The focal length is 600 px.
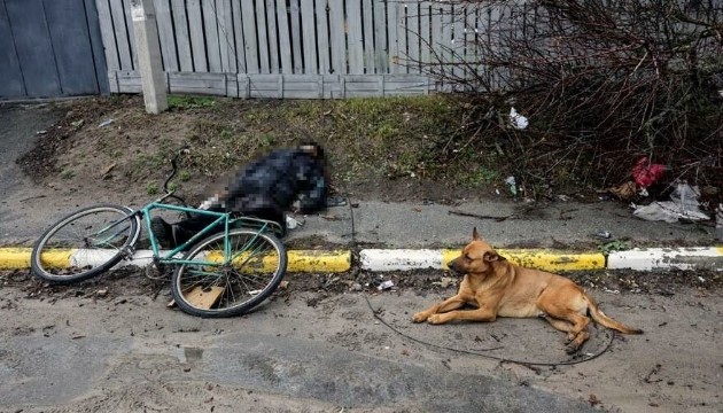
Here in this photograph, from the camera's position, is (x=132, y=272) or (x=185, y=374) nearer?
(x=185, y=374)

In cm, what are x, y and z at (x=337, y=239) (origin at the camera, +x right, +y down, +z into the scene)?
(-22, 31, 561)

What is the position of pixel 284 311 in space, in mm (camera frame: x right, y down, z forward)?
(-607, 823, 4664)

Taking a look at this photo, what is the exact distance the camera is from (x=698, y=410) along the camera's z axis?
11.3 ft

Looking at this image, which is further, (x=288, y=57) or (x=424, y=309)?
(x=288, y=57)

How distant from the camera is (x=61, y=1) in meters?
8.46

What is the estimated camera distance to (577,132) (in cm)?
655

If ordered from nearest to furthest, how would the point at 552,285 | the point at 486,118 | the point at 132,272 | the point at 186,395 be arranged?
1. the point at 186,395
2. the point at 552,285
3. the point at 132,272
4. the point at 486,118

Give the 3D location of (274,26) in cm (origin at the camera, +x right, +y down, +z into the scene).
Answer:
(-116, -241, 798)

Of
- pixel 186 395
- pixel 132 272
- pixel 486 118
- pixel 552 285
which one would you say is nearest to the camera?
pixel 186 395

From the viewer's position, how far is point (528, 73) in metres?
6.74

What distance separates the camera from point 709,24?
19.6 ft

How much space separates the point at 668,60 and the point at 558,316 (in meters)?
3.07

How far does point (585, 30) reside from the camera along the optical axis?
6.29m

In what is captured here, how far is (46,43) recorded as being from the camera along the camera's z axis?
8.62 m

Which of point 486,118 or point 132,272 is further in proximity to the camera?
point 486,118

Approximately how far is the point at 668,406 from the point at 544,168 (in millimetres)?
3561

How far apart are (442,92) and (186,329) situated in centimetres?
453

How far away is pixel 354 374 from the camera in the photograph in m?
3.81

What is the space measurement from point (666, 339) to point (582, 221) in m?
1.84

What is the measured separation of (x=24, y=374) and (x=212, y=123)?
4.22m

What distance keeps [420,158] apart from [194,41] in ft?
11.9

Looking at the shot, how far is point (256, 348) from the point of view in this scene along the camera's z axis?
4.13 m
